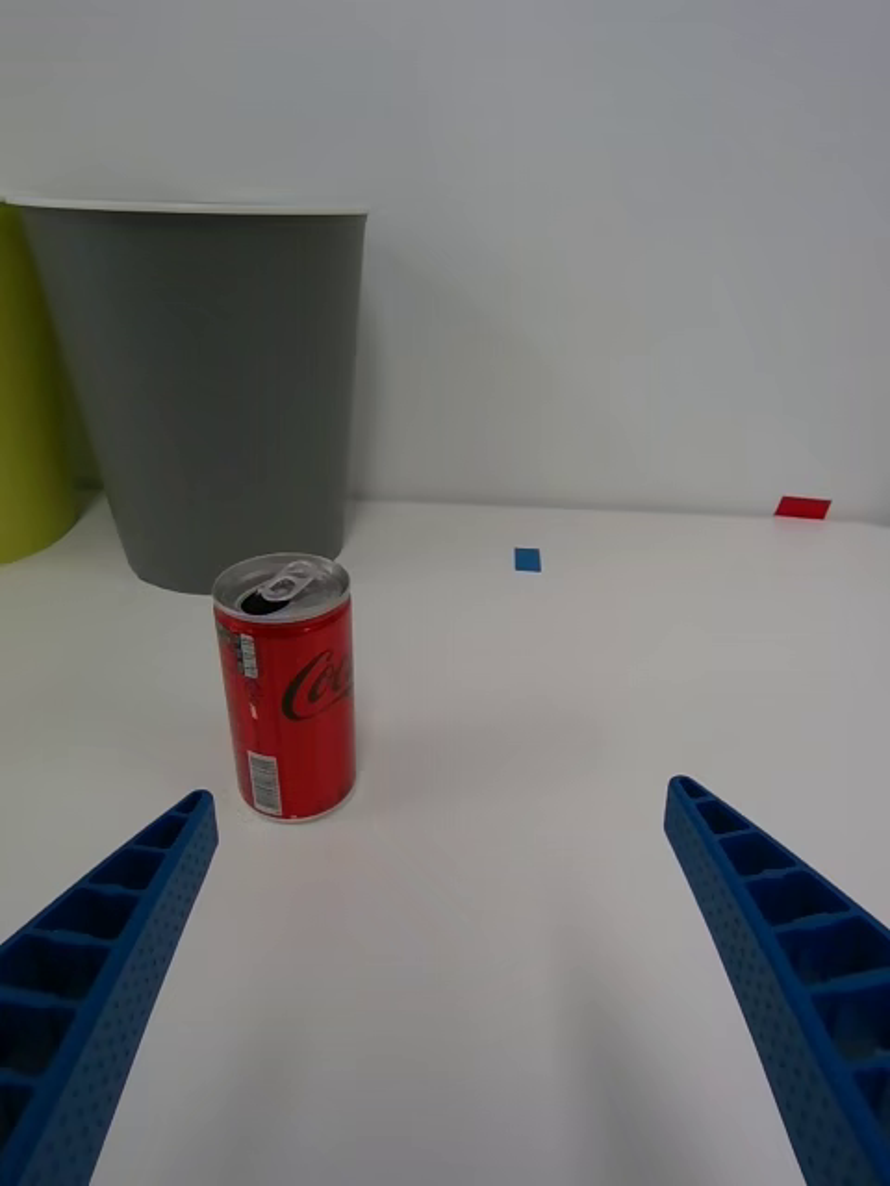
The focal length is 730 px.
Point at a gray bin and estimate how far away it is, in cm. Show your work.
Location: (214, 390)
Edge pixels: (177, 587), (189, 206)
Size in pixels = √((189 - 177)² + (587 - 206)²) = 381 px
True size ≈ 23.0 cm
Depth = focal length × true size / size in pixels = 730 × 23.0 / 381 = 44.1 cm
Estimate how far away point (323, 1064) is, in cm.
22.5
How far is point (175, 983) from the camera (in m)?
0.246
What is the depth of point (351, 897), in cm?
28.0
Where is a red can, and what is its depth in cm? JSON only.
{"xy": [286, 640], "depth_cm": 26.3}
